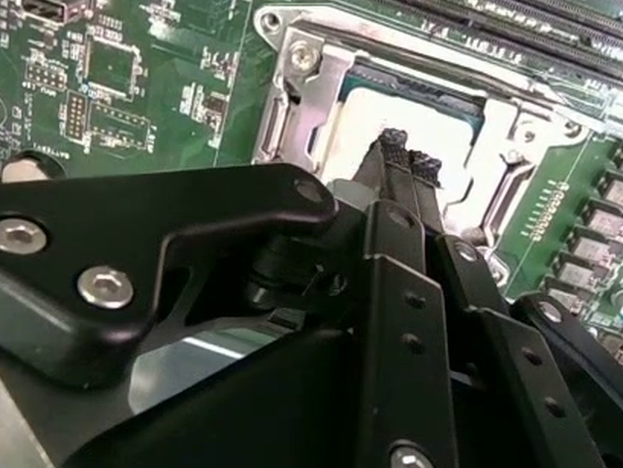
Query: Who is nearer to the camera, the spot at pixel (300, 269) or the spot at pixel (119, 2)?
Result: spot at pixel (300, 269)
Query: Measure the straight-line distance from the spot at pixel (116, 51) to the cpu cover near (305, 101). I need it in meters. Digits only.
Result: 0.062
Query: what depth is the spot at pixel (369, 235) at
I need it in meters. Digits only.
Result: 0.110
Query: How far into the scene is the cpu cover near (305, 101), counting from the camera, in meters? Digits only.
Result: 0.177
